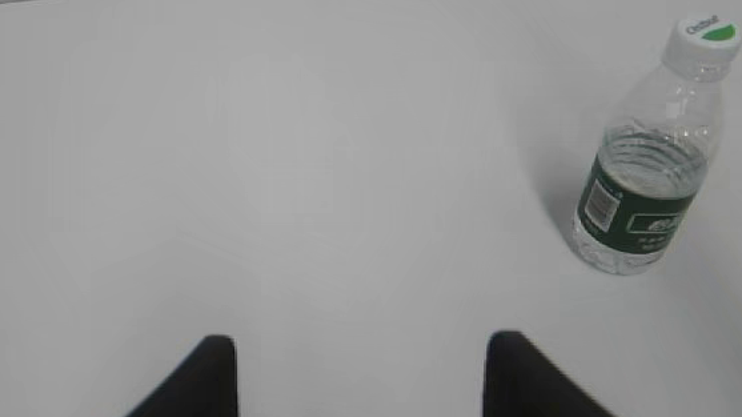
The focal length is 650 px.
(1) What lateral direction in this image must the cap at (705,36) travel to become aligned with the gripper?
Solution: left
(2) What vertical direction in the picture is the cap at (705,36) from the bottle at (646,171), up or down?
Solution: up
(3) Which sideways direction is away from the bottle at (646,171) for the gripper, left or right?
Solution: left
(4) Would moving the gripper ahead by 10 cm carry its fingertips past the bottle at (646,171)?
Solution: no
